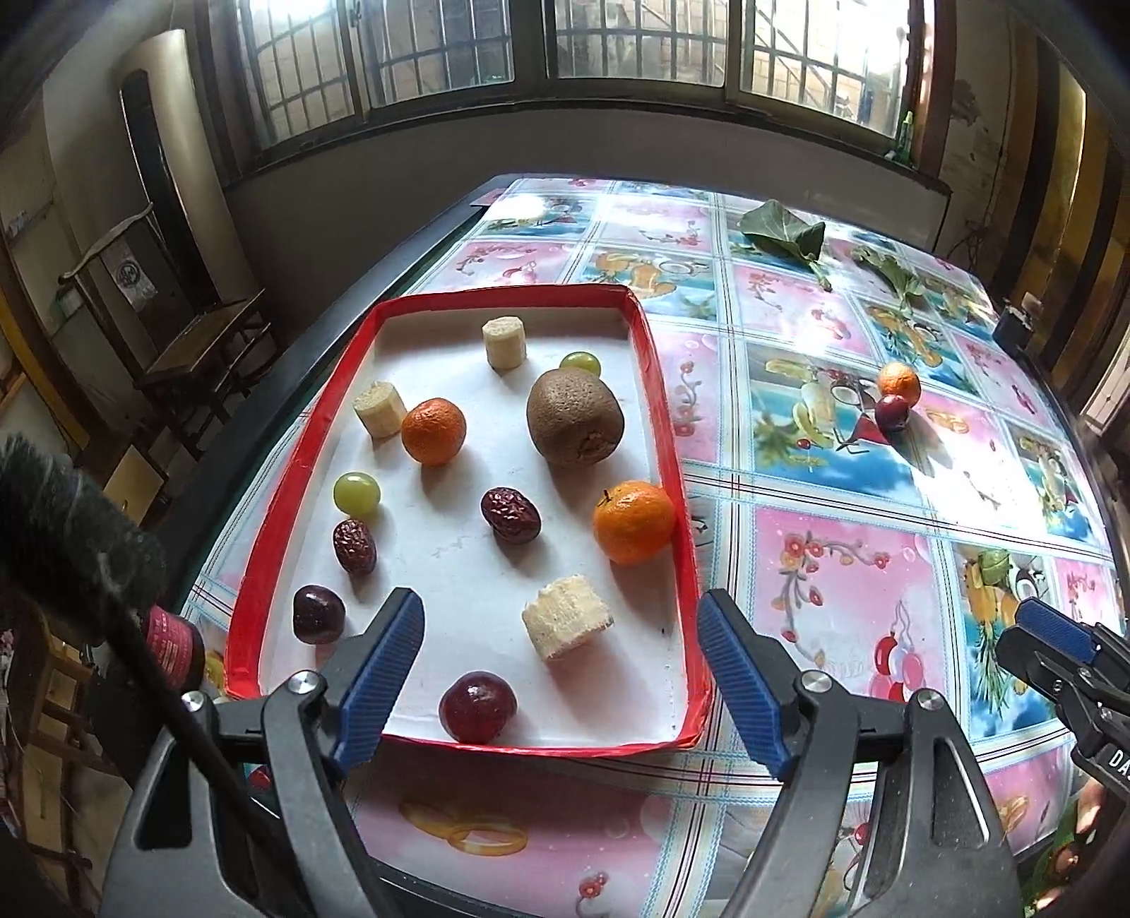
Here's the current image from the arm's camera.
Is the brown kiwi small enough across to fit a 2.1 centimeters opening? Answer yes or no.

no

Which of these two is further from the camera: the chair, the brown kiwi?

the chair

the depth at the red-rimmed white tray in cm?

approx. 20.8 centimeters

